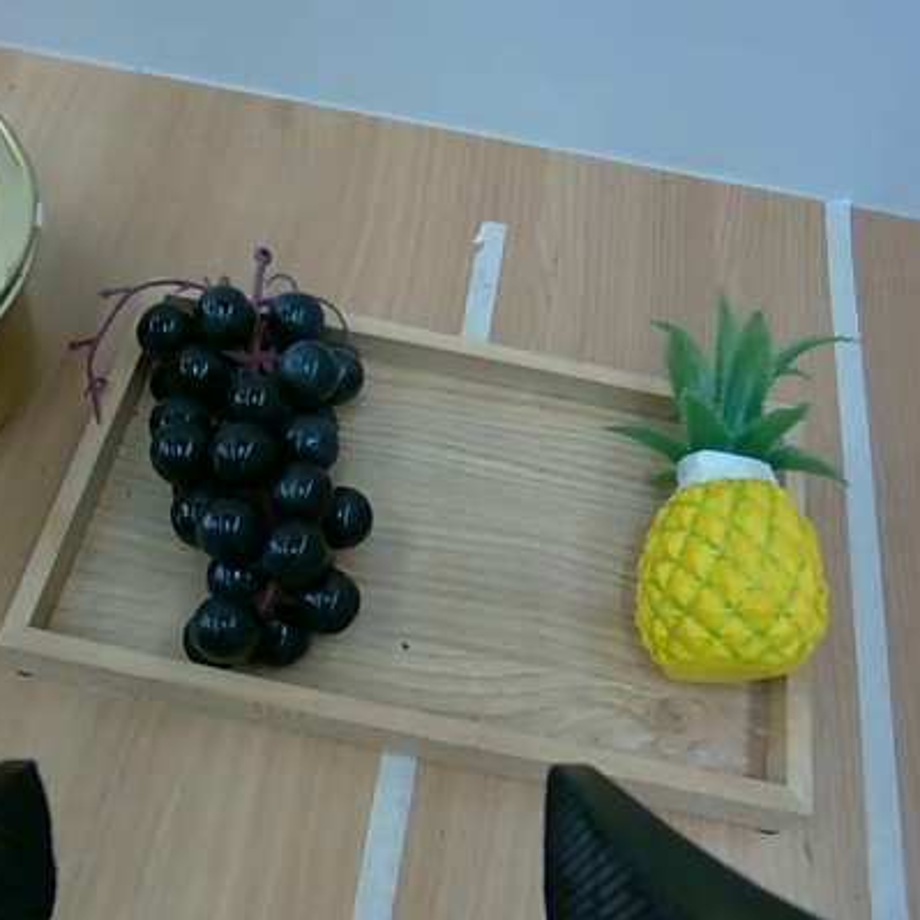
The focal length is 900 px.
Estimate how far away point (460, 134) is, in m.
0.437
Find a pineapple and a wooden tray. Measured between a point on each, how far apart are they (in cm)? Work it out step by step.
Pineapple: pixel (732, 586), depth ~ 26.3 cm
Wooden tray: pixel (492, 655), depth ~ 30.8 cm
Difference in the image plane ~ 7.1 cm
Depth difference = 30.8 - 26.3 = 4.5 cm
Distance = sqrt(difference in the image plane**2 + depth difference**2) = sqrt(7.1**2 + 4.5**2) = 8.4 cm
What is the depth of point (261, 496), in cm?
28.3
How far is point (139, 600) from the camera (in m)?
0.306
